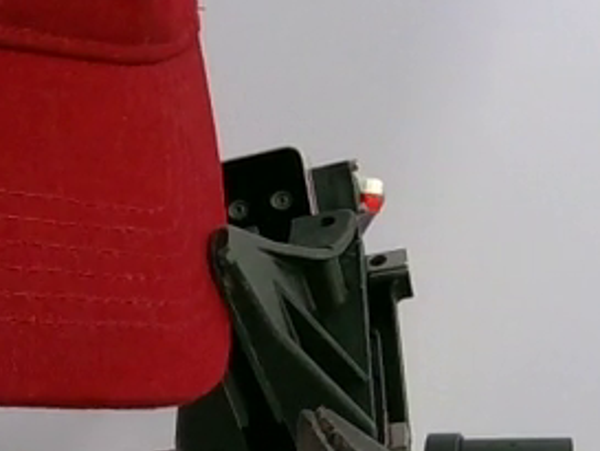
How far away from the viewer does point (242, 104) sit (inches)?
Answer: about 22 in
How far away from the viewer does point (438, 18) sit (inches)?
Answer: about 21 in
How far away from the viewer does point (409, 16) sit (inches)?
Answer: about 21 in
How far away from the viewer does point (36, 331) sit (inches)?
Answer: about 6 in
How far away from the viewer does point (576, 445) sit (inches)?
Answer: about 24 in
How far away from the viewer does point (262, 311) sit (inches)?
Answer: about 8 in
